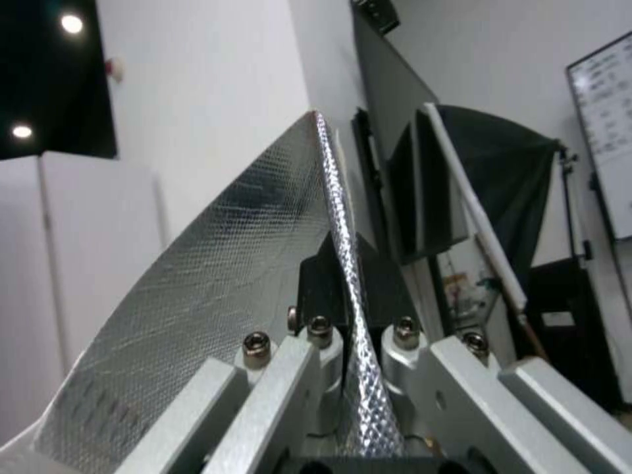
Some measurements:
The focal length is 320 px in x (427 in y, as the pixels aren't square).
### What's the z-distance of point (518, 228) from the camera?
That's 1.17 m.

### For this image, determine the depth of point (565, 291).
The depth is 2.27 m.

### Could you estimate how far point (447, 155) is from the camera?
Point (447, 155) sits about 1.22 m away.

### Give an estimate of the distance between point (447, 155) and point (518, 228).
Close to 0.32 m.

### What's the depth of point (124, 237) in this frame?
The camera is 1.40 m from point (124, 237).

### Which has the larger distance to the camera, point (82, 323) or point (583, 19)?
Probably point (583, 19).

